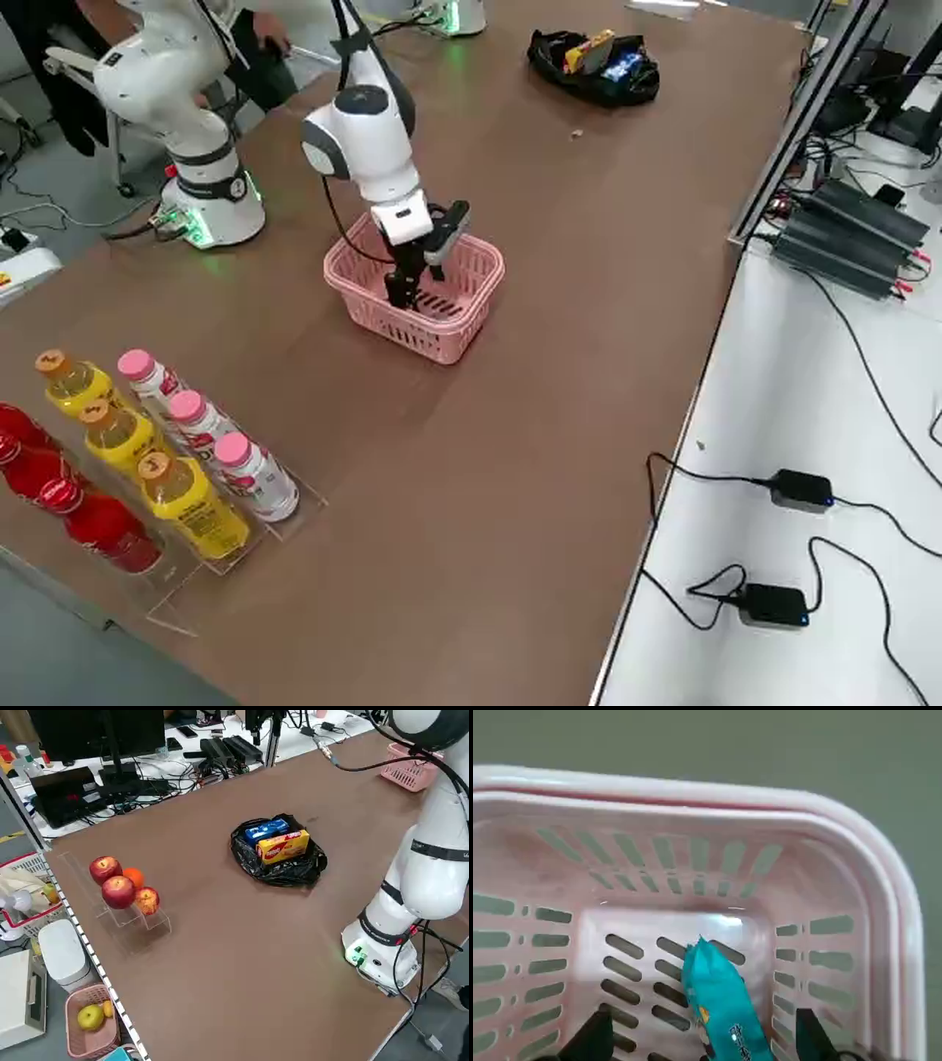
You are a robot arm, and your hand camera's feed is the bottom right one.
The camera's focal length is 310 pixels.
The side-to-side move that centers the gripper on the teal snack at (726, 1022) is 1.1 centimeters right.
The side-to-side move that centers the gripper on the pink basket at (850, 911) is 5.8 centimeters right.
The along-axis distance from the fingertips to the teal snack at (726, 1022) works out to 4.6 centimeters.
